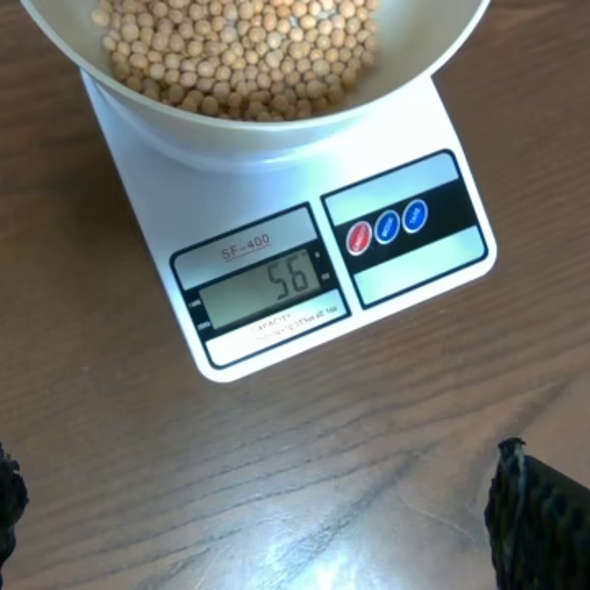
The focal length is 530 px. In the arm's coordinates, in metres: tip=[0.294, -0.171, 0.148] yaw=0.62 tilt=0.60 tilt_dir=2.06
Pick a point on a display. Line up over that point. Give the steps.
Display: at (279, 281)
Going straight down, the gripper lands at: (226, 412)
Gap right in the picture ~ 0.022 m
Gap up in the picture ~ 0.060 m
Picture right, in the arm's axes = (cos(yaw), sin(yaw)) = (cos(0.62), sin(0.62)) = (0.814, 0.581)
Picture up, in the arm's axes = (-sin(yaw), cos(yaw)) = (-0.581, 0.814)
Move = gap right * picture right + gap up * picture up = 0.022 * (0.814, 0.581) + 0.060 * (-0.581, 0.814) = (-0.017, 0.062) m
Target = tip + move = (0.294, -0.171) + (-0.017, 0.062) = (0.277, -0.109) m
Length of the move = sqrt((-0.017)**2 + 0.062**2) = 0.064 m
Lined up to begin with (within 0.02 m)? 0.064 >= 0.02, so no
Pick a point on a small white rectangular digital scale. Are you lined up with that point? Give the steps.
Small white rectangular digital scale: at (308, 240)
Going straight down, the gripper lands at: (226, 412)
Gap right in the picture ~ 0.036 m
Gap up in the picture ~ 0.079 m
Picture right, in the arm's axes = (cos(yaw), sin(yaw)) = (cos(0.62), sin(0.62)) = (0.814, 0.581)
Picture up, in the arm's axes = (-sin(yaw), cos(yaw)) = (-0.581, 0.814)
Move = gap right * picture right + gap up * picture up = 0.036 * (0.814, 0.581) + 0.079 * (-0.581, 0.814) = (-0.017, 0.085) m
Target = tip + move = (0.294, -0.171) + (-0.017, 0.085) = (0.277, -0.086) m
Length of the move = sqrt((-0.017)**2 + 0.085**2) = 0.087 m
Lined up (within 0.02 m)? 0.087 >= 0.02, so no
